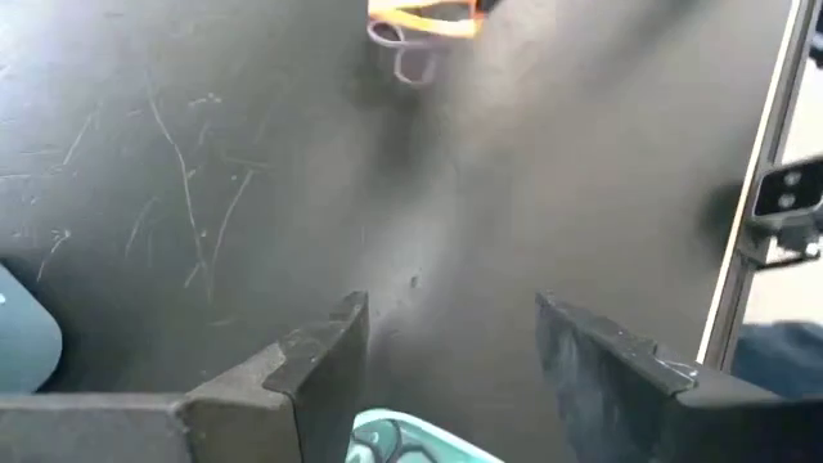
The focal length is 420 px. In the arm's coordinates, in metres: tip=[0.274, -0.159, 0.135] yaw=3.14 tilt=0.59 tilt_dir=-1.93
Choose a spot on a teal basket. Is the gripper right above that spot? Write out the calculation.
Teal basket: at (392, 436)
Where the gripper would land: (379, 315)
Gap right in the picture ≈ 0.006 m
Gap up in the picture ≈ -0.063 m
Picture right, in the arm's axes = (cos(yaw), sin(yaw)) = (cos(3.14), sin(3.14)) = (-1.000, 0.002)
Picture up, in the arm's axes = (-sin(yaw), cos(yaw)) = (-0.002, -1.000)
Move = gap right * picture right + gap up * picture up = 0.006 * (-1.000, 0.002) + (-0.063) * (-0.002, -1.000) = (-0.006, 0.063) m
New position = tip + move = (0.274, -0.159) + (-0.006, 0.063) = (0.268, -0.096) m
Distance to move = sqrt((-0.006)^2 + 0.063^2) = 0.063 m
Lined up (within 0.02 m)? 0.063 >= 0.02, so no
